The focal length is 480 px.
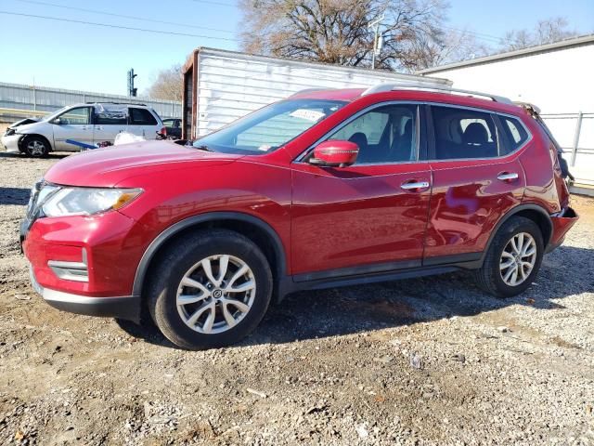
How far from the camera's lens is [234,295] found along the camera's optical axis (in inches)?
124

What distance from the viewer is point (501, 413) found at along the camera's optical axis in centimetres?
272

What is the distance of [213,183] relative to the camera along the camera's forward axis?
295 cm

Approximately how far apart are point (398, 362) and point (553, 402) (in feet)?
3.05

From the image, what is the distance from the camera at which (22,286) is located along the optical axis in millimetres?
3961

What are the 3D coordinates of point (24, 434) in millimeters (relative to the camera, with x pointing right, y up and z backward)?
(-1284, -995, -2254)

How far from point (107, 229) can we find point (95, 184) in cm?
29

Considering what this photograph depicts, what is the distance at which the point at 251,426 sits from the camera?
8.02 ft

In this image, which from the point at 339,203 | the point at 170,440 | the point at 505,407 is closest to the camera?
the point at 170,440

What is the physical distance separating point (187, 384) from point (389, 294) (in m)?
2.24

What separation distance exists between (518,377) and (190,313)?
217cm

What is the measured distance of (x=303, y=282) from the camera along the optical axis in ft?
11.1

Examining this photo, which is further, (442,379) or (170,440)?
(442,379)

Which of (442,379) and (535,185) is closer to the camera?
(442,379)

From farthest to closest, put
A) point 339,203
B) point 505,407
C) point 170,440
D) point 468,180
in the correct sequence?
point 468,180 > point 339,203 > point 505,407 > point 170,440

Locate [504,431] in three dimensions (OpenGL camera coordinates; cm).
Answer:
(111, -111, -255)

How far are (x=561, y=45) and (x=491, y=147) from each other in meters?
11.5

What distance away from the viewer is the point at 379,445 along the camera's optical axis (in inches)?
93.0

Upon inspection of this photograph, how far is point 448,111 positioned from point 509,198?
943 millimetres

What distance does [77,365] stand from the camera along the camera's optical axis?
9.44 feet

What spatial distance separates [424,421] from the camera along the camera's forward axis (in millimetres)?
2584

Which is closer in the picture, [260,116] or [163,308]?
[163,308]

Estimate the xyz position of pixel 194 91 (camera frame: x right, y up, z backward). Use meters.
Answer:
(-2.07, 2.65, -9.64)
